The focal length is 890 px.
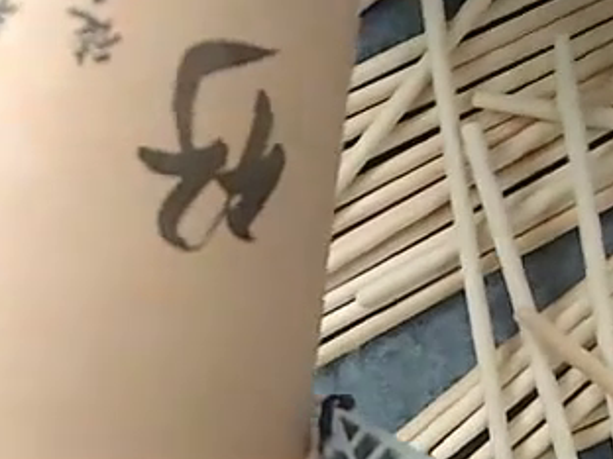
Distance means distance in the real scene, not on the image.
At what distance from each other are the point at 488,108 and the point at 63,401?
0.189 metres

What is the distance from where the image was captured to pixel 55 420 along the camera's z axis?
0.289 feet

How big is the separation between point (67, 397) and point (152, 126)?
0.029m

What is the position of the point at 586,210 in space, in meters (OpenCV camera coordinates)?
(0.078, -0.005, 0.245)

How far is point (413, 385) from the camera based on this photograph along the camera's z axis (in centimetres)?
26.5

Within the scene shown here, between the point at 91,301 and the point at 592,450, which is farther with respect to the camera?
the point at 592,450

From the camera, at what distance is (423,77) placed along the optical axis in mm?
253

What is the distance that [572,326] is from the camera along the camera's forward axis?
25.0 centimetres

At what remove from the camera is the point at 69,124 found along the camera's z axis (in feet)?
0.293

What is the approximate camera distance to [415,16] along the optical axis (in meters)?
0.260

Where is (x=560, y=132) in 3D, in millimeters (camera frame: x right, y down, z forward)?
(71, -27, 247)

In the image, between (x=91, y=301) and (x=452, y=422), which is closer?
(x=91, y=301)

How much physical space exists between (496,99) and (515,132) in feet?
0.036

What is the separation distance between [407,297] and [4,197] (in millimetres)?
187

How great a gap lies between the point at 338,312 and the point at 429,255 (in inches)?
1.29

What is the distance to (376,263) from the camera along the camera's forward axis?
0.871ft

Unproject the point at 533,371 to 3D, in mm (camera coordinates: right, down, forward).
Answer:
(66, 41, 253)

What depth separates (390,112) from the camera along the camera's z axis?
0.833ft

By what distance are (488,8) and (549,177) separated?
0.163ft

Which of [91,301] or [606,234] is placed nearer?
[91,301]

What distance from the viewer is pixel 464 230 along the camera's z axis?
0.253m
